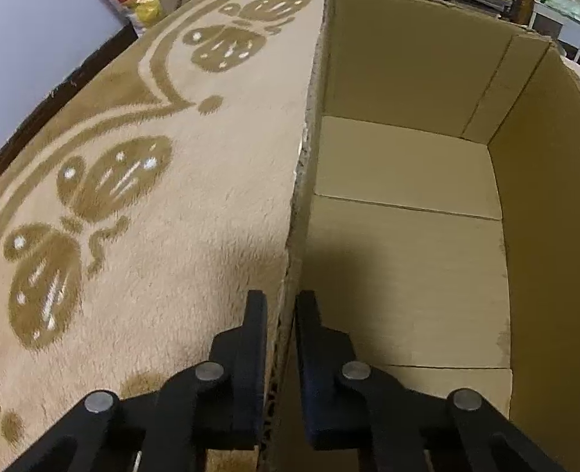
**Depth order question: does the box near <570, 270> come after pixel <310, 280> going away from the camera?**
no

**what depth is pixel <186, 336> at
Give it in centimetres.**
Its depth is about 20.4 cm.

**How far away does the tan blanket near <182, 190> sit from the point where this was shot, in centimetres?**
Somewhere near 25.4 cm.

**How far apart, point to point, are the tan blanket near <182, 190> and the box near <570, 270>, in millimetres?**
Close to 255 mm.

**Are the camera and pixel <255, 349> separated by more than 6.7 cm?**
yes

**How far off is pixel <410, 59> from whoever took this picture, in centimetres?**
It's 19.2 cm away.

